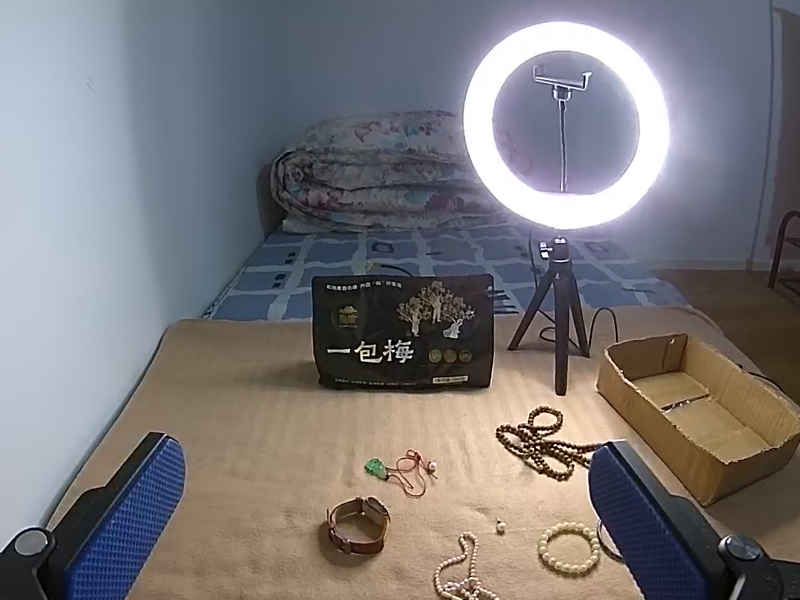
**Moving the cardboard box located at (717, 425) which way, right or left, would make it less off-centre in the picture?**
left

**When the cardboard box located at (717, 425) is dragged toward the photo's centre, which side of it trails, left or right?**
right

